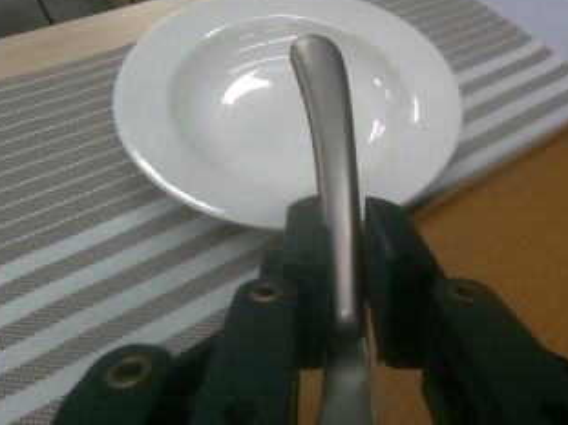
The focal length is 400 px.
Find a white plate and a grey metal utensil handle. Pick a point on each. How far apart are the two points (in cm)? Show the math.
White plate: pixel (209, 108), depth ≈ 26.2 cm
Grey metal utensil handle: pixel (316, 57), depth ≈ 12.1 cm
Difference in the image plane ≈ 7.0 cm
Depth difference = 26.2 − 12.1 = 14.1 cm
Total distance = √(difference in the image plane² + depth difference²) = √(7.0² + 14.1²) = 15.7 cm
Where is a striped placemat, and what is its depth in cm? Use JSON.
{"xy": [90, 269], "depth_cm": 20.7}
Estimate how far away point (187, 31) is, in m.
0.271
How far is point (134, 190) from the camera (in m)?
0.236
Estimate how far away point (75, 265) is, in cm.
20.8
